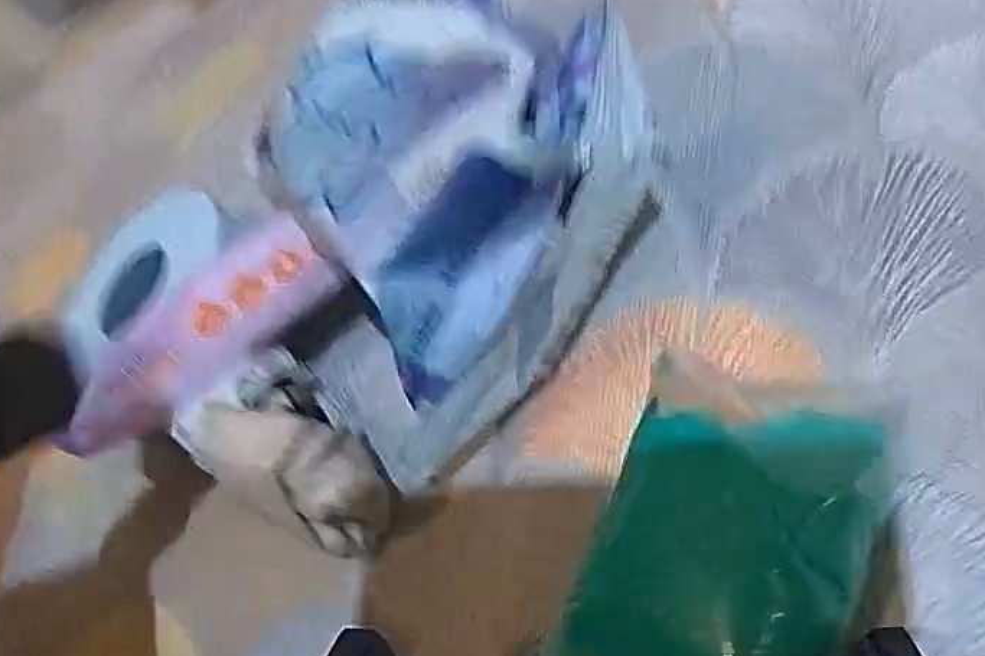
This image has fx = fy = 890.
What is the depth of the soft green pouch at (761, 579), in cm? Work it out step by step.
True span ≈ 3.8 cm
Endpoints: (589, 546), (871, 600)
Span in the image = √((871 - 589)² + (600 - 546)²) = 287 px
Distance = focal length · true span / span in the image = 890 · 3.8 / 287 = 11.8 cm
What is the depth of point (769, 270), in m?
0.157
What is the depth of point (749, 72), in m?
0.179
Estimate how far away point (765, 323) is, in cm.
15.3
